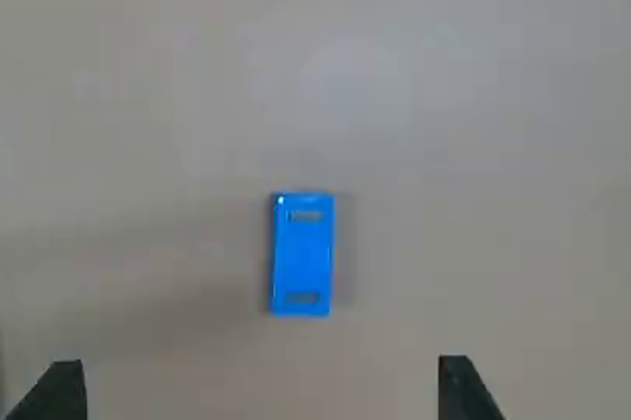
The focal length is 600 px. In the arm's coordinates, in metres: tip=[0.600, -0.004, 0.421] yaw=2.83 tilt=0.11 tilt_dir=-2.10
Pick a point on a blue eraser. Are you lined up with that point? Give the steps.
Blue eraser: pixel (303, 213)
Where the gripper would land: (282, 207)
Error right in the picture ~ 0.018 m
Error up in the picture ~ -0.006 m
Picture right, in the arm's axes = (cos(yaw), sin(yaw)) = (cos(2.83), sin(2.83)) = (-0.952, 0.307)
Picture up, in the arm's axes = (-sin(yaw), cos(yaw)) = (-0.307, -0.952)
Move = error right * picture right + error up * picture up = 0.018 * (-0.952, 0.307) + (-0.006) * (-0.307, -0.952) = (-0.015, 0.011) m
Target = tip + move = (0.600, -0.004) + (-0.015, 0.011) = (0.585, 0.007) m
Length of the move = sqrt((-0.015)**2 + 0.011**2) = 0.019 m
Lined up (within 0.02 m)? 0.019 < 0.02, so yes
